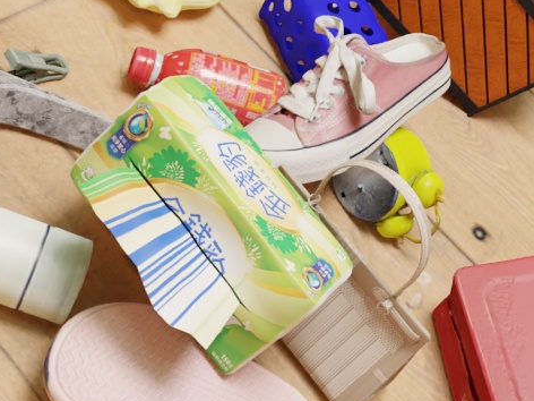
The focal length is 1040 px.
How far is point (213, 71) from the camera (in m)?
0.91
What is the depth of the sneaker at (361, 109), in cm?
89.1
